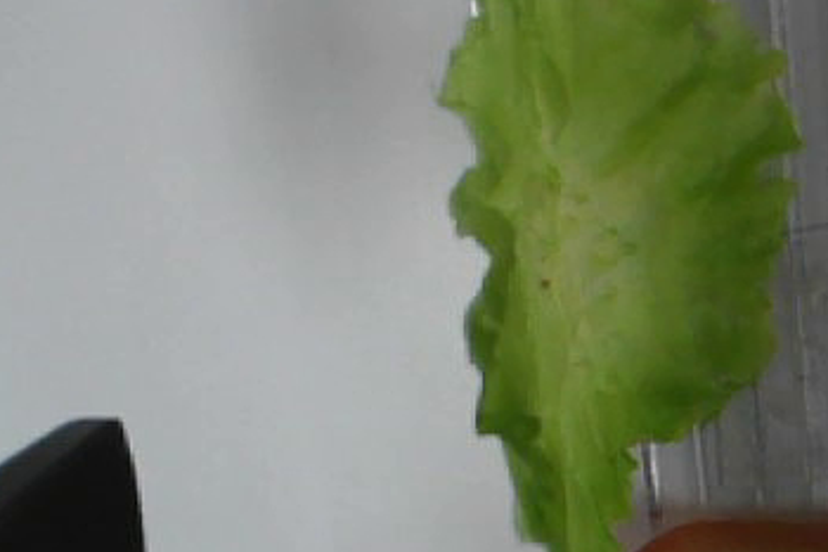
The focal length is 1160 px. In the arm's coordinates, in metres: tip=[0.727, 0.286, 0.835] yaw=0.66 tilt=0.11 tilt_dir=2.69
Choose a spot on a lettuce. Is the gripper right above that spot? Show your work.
Lettuce: pixel (623, 110)
Where the gripper would land: (589, 257)
Gap right in the image ≈ 0.006 m
Gap up in the image ≈ 0.024 m
Image right, in the arm's axes = (cos(yaw), sin(yaw)) = (cos(0.66), sin(0.66)) = (0.790, 0.613)
Image up, in the arm's axes = (-sin(yaw), cos(yaw)) = (-0.613, 0.790)
Move = gap right × image right + gap up × image up = 0.006 × (0.790, 0.613) + 0.024 × (-0.613, 0.790) = (-0.010, 0.023) m
Goal = tip + move = (0.727, 0.286) + (-0.010, 0.023) = (0.717, 0.309) m
Length of the move = √((-0.010)² + 0.023²) = 0.025 m
Lined up (within 0.02 m)? 0.025 ≥ 0.02, so no
